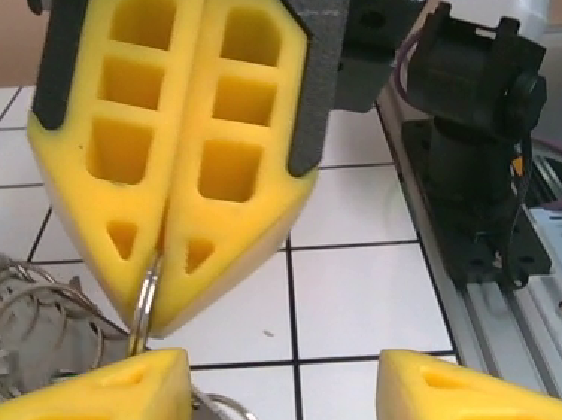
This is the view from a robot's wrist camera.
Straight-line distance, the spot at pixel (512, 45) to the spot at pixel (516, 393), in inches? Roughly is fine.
13 in.
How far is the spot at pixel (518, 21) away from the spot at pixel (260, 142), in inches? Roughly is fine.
13 in.
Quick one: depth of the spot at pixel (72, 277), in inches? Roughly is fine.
17 in.
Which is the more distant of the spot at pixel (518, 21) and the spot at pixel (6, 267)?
The spot at pixel (6, 267).
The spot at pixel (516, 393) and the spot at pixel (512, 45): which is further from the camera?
The spot at pixel (512, 45).
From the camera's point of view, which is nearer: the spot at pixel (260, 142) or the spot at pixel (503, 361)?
The spot at pixel (260, 142).
